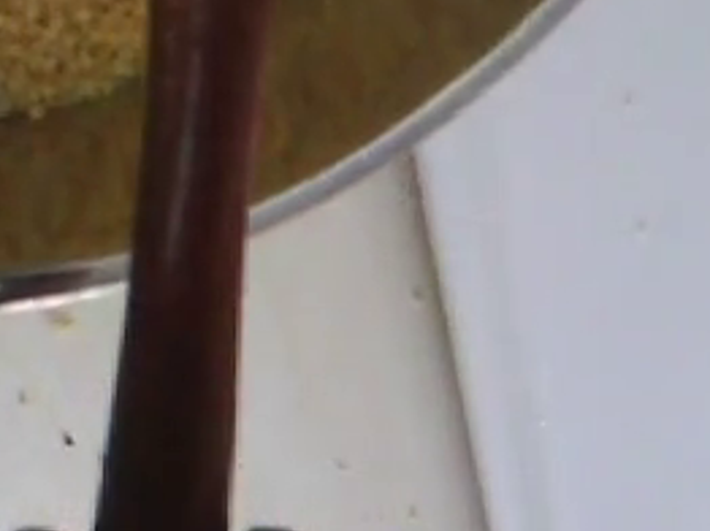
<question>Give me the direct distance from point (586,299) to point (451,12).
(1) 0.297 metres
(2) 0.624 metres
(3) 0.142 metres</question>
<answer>3</answer>
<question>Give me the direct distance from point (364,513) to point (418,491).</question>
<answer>0.013 metres</answer>
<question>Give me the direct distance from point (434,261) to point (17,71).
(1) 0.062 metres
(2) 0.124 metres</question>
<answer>2</answer>
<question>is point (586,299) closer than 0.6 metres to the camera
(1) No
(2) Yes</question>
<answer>2</answer>
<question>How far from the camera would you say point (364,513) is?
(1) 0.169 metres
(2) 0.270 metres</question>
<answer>2</answer>
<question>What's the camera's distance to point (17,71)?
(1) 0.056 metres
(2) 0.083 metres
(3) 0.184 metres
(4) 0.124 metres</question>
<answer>4</answer>
